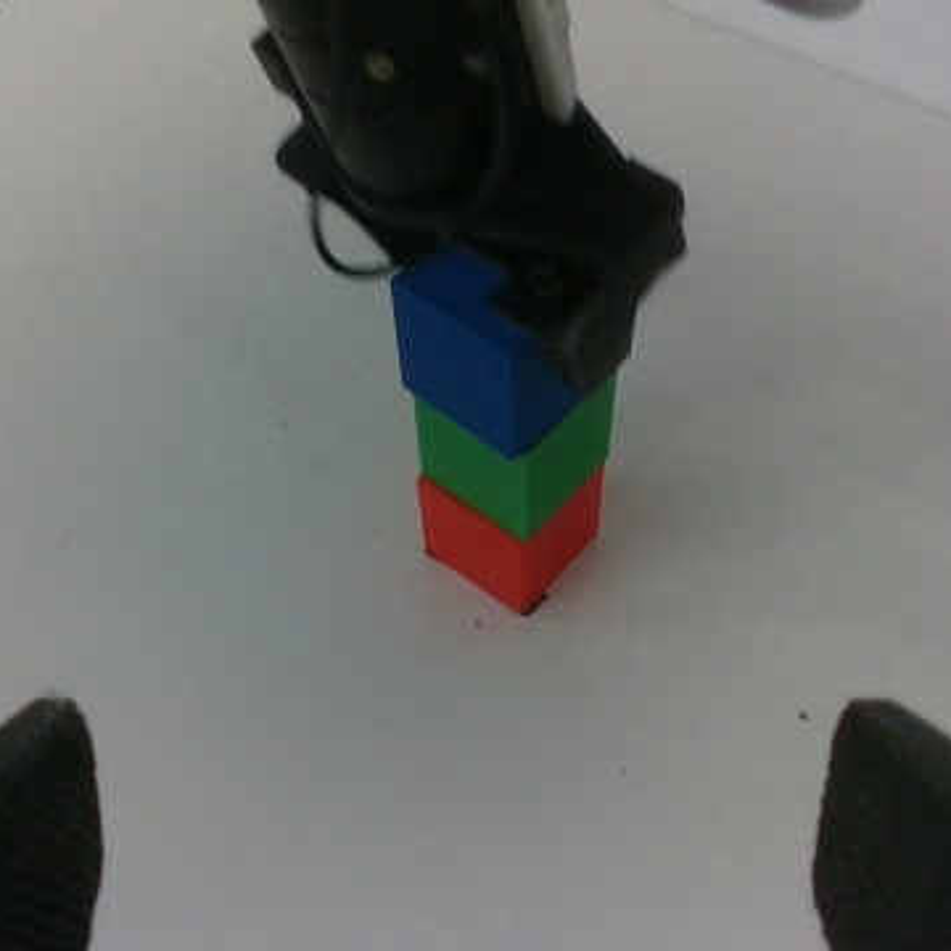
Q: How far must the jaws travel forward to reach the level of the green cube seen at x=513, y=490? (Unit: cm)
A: 27.5 centimetres from the fingertips.
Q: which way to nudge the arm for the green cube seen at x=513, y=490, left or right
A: Right, judging by the image.
